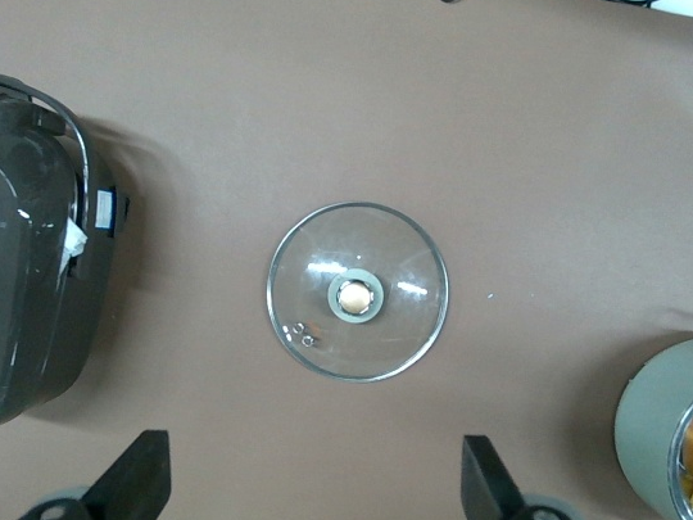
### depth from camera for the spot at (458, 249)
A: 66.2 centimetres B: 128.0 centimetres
A

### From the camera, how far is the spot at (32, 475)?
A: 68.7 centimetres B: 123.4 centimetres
A

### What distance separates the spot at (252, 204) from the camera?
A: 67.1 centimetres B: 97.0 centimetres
A

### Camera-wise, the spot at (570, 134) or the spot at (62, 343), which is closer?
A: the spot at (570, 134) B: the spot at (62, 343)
B

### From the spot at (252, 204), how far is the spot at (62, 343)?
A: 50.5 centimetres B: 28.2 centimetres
B

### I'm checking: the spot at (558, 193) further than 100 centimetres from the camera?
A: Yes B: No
B

